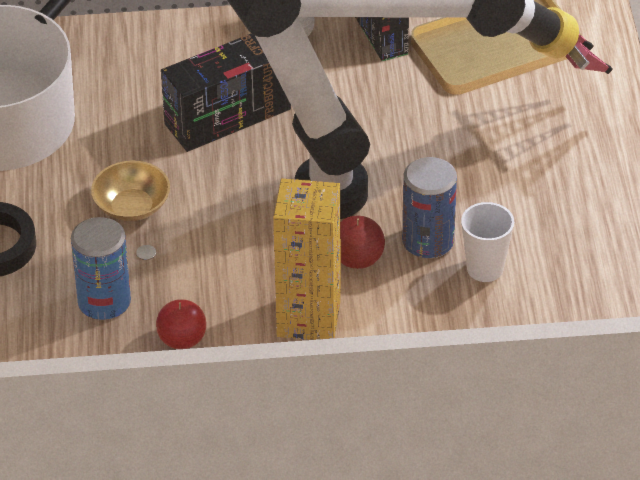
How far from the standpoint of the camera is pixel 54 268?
334.5 centimetres

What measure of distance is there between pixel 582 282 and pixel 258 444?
72.8 centimetres

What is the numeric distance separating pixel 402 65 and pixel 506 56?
14.2 centimetres

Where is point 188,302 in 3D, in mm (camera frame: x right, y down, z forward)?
(-160, 76, 3230)

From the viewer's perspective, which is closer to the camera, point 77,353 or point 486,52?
point 77,353

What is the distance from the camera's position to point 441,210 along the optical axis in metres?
3.288

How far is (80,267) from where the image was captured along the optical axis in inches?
126.84

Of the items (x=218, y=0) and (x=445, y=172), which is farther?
(x=218, y=0)

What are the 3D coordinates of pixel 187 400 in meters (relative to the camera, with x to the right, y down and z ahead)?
(-0.133, 0.161, 2.667)

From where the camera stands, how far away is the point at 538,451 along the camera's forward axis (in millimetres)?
2775

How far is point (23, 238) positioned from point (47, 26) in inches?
12.74

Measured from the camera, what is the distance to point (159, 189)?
342.0 centimetres

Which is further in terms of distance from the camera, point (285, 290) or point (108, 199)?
point (108, 199)

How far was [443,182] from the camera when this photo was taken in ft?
10.736

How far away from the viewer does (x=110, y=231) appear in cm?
321.9

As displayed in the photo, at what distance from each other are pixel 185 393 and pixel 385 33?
1.032 metres

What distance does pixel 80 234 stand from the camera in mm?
3216
